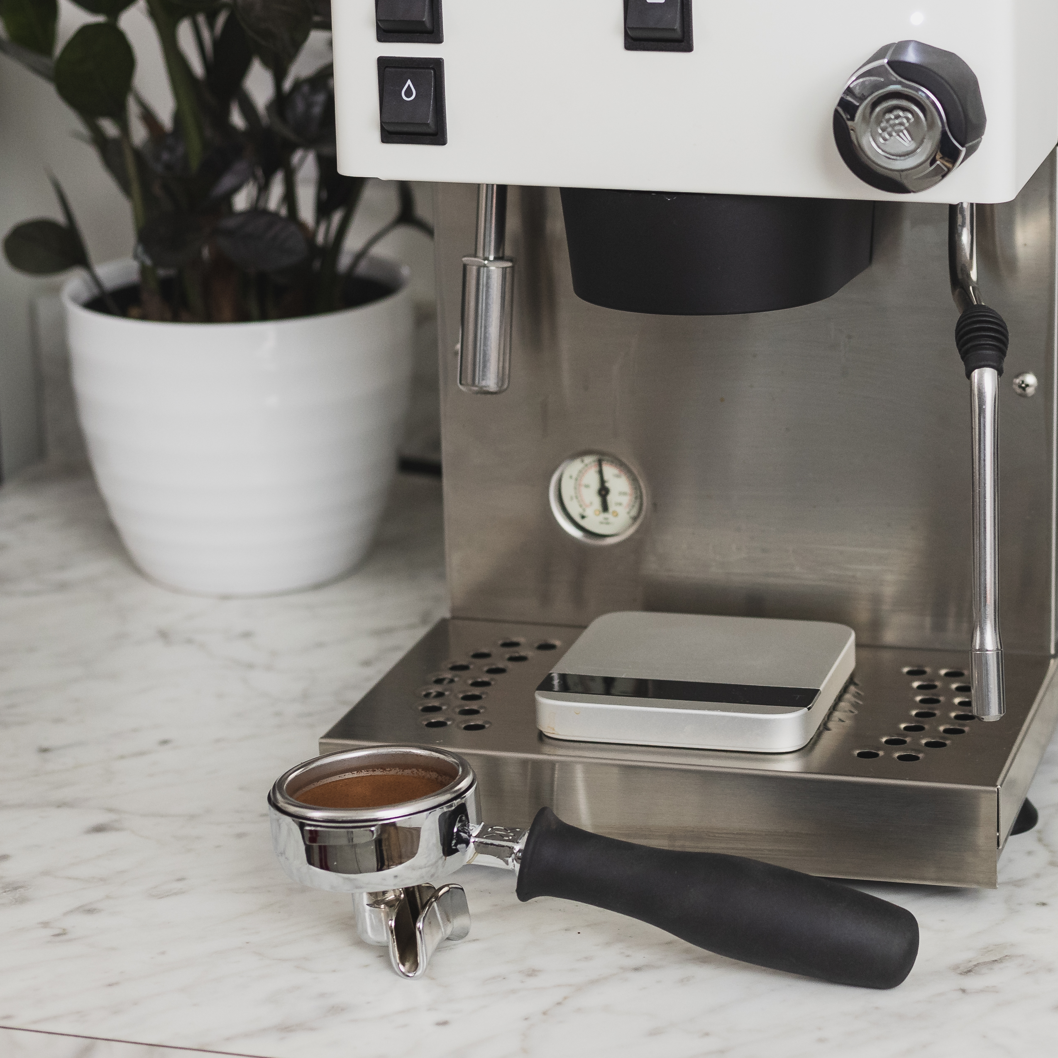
**Question:** How far away from the viewer does the perforated drip tray at pixel 739,805 sit? In millimeters, please. Number only.
**Answer:** 1143

**Question:** I'm about to grab the white ceramic planter. How wide is it? In millimeters, please. Number only.
**Answer:** 132

**Question:** I need to know which is nearer the camera, the white ceramic planter or the steam wand.
**Answer:** steam wand

**Question:** How long is the steam wand from one end to the other? In millimeters, please. Number only.
**Answer:** 172

**Question:** Report the point-to-point distance between the perforated drip tray at pixel 739,805 and the white ceramic planter at pixel 241,437. In millimeters, please. Number only.
**Answer:** 346

